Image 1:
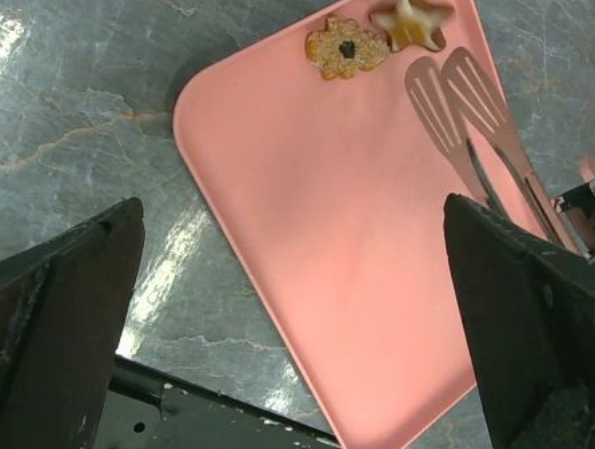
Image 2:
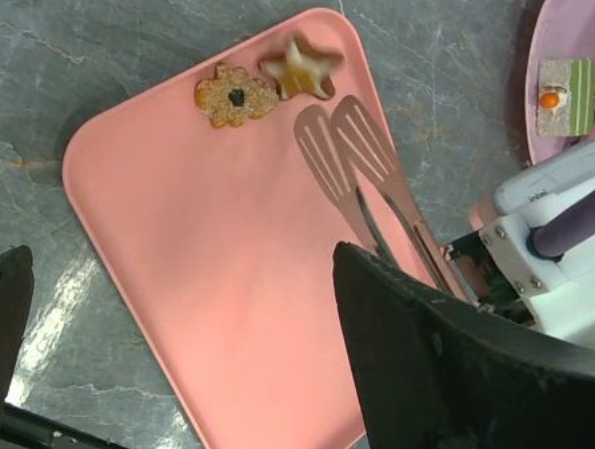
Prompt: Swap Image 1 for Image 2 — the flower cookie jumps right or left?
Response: left

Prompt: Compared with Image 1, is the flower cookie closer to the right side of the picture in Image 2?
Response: no

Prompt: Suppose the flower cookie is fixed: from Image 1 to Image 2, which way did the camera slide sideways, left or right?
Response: right

